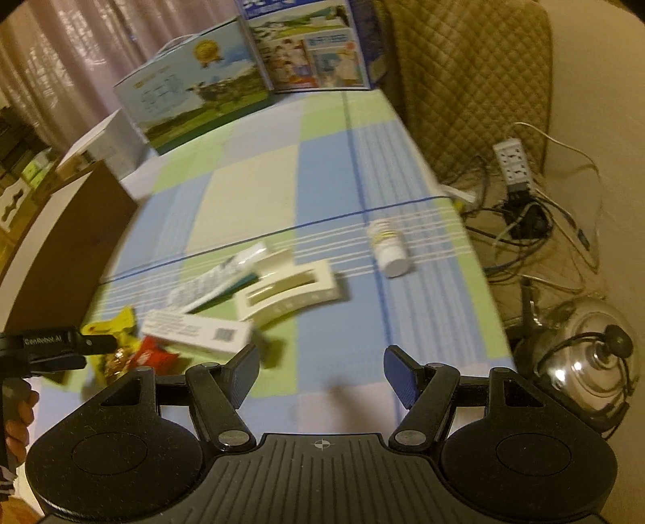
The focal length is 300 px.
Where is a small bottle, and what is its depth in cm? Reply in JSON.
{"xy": [388, 246], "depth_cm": 23.7}
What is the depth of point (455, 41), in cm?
41.0
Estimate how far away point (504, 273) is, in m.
0.525
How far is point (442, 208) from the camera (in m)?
0.273
